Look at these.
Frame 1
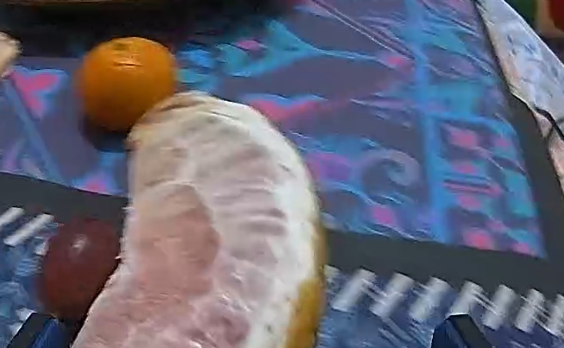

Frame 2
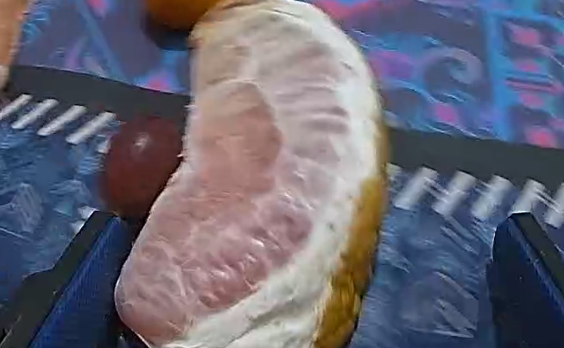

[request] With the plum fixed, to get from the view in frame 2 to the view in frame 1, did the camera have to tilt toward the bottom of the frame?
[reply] no
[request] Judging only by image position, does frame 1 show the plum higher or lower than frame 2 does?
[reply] lower
